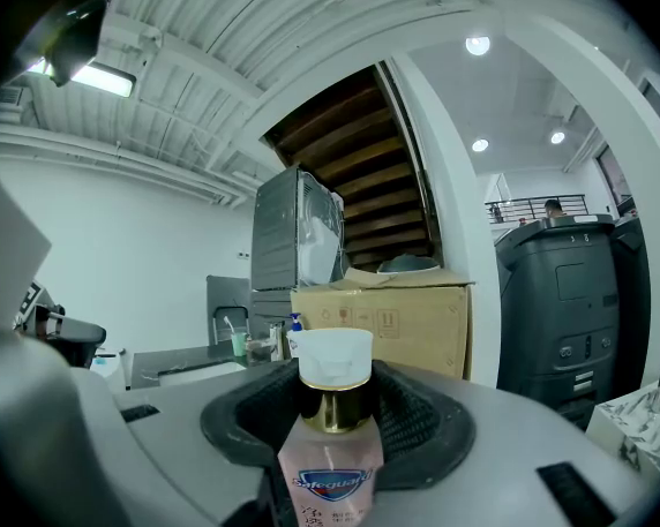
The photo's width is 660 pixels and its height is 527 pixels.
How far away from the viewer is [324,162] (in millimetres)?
1810

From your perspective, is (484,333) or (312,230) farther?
(312,230)

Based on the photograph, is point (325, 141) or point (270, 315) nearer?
point (270, 315)

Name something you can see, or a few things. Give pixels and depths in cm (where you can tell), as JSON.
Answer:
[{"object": "pink bottle", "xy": [331, 475]}, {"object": "white cap", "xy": [335, 358], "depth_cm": 8.4}]

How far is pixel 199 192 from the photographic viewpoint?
83.69 inches

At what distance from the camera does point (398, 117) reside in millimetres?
1199

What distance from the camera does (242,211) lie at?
2.763 metres

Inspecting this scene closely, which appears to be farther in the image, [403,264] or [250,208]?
[250,208]

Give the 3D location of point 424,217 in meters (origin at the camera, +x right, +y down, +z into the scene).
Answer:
(1.086, -0.550, 1.851)

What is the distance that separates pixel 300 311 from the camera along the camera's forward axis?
0.553 m

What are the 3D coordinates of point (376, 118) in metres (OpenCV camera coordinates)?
(0.404, -1.314, 1.297)

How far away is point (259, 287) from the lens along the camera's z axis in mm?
1161

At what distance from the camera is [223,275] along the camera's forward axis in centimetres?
236.7

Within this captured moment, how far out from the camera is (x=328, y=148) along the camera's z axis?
1609 millimetres

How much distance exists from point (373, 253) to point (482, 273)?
7.000 ft

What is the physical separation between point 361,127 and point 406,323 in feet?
5.681

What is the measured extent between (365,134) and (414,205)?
3.180ft

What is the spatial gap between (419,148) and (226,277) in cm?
288.2
